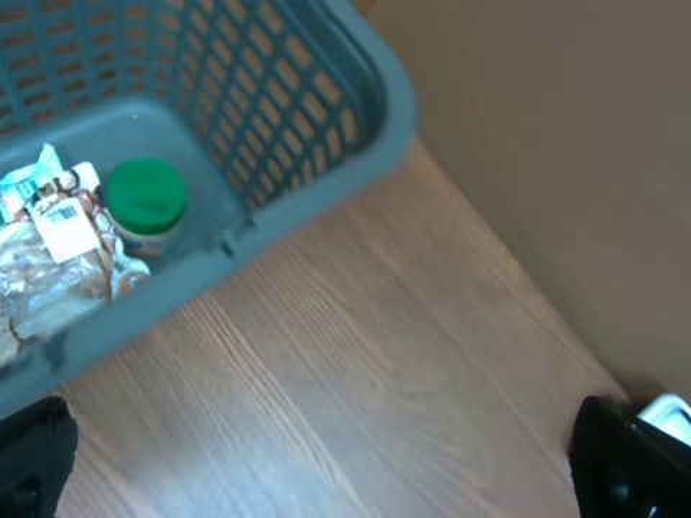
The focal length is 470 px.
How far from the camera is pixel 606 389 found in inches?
25.81

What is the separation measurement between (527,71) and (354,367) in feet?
1.274

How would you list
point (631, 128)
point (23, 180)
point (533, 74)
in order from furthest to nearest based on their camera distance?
point (533, 74)
point (631, 128)
point (23, 180)

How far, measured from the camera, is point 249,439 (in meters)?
0.456

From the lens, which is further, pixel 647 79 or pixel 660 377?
pixel 660 377

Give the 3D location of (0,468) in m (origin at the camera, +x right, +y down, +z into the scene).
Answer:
(-0.056, 0.034, 0.070)

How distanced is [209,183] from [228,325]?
6.13 inches

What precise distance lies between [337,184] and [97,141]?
0.341 m

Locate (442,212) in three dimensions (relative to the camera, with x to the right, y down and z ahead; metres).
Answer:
(0.131, -0.064, 0.656)

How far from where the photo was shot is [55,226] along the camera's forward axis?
0.375 m

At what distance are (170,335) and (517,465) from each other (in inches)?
16.68

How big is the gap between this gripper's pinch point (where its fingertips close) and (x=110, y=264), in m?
0.357

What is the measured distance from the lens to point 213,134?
0.475 metres

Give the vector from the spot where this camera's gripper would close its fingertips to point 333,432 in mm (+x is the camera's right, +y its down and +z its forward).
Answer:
(-4, 148, 397)

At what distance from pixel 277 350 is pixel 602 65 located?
1.453 feet

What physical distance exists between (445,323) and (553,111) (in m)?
0.275

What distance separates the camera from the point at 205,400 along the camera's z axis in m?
0.452

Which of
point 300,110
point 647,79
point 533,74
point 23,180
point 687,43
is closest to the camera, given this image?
point 300,110

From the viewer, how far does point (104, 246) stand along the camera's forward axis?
39.3 centimetres

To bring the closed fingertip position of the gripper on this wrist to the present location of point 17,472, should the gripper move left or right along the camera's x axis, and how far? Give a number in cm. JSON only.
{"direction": "left", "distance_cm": 4.6}

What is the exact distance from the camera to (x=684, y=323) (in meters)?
0.570

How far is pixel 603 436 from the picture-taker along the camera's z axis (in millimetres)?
79

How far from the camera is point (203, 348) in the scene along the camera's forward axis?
469 mm

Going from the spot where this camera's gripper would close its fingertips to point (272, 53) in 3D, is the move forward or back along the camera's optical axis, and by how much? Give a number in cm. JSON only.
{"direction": "forward", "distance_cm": 26.4}

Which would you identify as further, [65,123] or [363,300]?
[363,300]

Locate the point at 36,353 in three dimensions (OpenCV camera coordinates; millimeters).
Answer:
(-122, 37, 173)

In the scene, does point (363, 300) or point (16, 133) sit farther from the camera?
point (363, 300)
